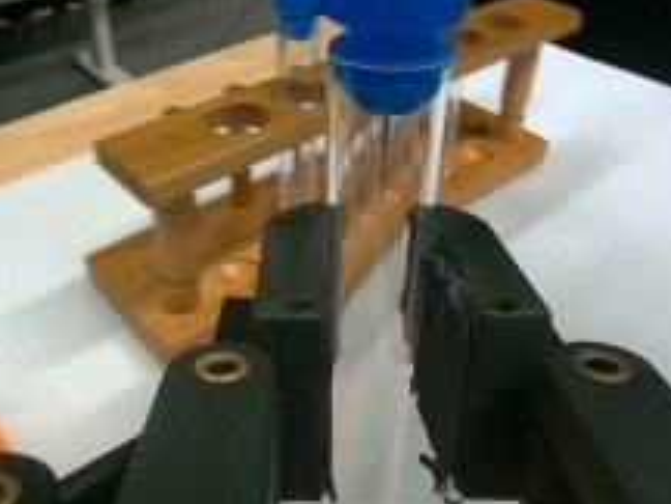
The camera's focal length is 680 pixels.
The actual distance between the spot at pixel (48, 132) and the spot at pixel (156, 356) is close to 23.4 centimetres.
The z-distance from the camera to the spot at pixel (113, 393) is 24.5 centimetres.
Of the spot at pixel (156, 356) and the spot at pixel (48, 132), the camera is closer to the spot at pixel (156, 356).
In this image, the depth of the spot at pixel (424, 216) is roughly 7.5 centimetres.
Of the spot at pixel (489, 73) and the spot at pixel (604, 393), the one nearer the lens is the spot at pixel (604, 393).
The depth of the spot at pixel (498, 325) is 7.2 centimetres.
